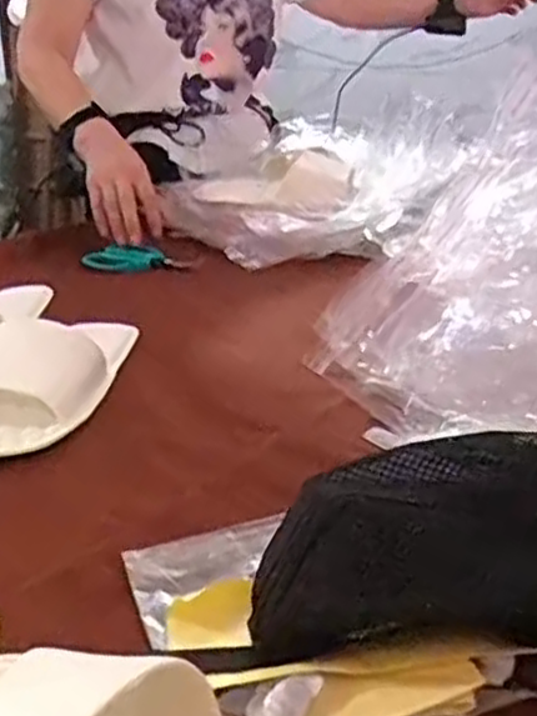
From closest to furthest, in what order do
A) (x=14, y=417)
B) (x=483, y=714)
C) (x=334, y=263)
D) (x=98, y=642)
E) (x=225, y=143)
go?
1. (x=483, y=714)
2. (x=98, y=642)
3. (x=14, y=417)
4. (x=334, y=263)
5. (x=225, y=143)

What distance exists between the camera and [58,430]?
600mm

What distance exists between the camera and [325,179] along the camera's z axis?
107.5 centimetres

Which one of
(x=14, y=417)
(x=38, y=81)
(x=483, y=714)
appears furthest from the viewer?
(x=38, y=81)

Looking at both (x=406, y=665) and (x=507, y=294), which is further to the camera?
(x=507, y=294)

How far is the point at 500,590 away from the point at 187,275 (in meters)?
0.597

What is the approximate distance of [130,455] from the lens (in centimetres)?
59.9

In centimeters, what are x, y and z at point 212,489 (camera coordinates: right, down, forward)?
(-3.6, 8.5, 56.4)

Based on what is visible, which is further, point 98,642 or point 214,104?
point 214,104

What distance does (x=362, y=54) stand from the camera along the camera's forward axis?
2.760m

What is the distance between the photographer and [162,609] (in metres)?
0.439

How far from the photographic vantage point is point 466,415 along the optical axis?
1.854 ft

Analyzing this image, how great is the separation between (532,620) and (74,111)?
883 mm

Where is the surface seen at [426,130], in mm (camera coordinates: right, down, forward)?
(214, -307, 1122)

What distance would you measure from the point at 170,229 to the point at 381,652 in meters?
0.769

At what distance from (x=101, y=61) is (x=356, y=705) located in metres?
1.002

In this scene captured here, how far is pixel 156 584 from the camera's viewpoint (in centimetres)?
45.0

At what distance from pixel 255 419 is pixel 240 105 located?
726 mm

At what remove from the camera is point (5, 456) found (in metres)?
0.579

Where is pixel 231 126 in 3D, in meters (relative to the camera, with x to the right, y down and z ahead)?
(-0.053, -0.334, 1.207)

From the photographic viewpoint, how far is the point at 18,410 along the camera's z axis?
1.985ft

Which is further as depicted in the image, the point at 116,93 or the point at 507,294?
the point at 116,93

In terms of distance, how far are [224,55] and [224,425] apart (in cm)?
71.9
